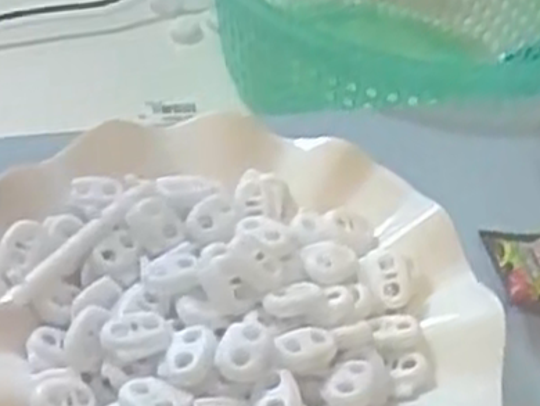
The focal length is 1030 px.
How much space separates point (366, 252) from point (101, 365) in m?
0.106

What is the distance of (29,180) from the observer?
0.376 m

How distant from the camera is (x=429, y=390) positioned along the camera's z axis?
344 millimetres

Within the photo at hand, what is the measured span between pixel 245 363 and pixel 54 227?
0.089 metres

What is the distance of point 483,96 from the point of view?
0.494 meters

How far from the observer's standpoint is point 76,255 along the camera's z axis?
0.354 metres

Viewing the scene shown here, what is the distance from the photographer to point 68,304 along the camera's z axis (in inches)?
13.48

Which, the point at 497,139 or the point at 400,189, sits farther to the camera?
the point at 497,139

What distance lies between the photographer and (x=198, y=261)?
1.153 feet

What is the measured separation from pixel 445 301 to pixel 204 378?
3.93 inches

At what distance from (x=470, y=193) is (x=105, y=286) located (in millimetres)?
170

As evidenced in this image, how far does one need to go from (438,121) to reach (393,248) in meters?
0.120

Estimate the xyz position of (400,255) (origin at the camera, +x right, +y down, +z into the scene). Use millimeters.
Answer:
(48, 19, 377)

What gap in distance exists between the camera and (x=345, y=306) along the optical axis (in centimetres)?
35.1

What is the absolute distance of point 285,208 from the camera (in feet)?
1.269

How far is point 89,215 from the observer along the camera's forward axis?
0.366 metres

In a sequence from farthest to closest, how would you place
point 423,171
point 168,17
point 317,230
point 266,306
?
point 168,17 > point 423,171 > point 317,230 > point 266,306

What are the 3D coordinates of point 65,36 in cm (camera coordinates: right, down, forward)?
(-12.8, -10.4, 63.6)

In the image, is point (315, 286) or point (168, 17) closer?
point (315, 286)

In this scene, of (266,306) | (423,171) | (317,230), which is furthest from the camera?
(423,171)

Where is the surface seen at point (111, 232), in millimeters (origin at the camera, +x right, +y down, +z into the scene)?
(-56, 10, 363)

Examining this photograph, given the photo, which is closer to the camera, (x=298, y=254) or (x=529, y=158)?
(x=298, y=254)

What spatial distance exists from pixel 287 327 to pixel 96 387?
6.4cm
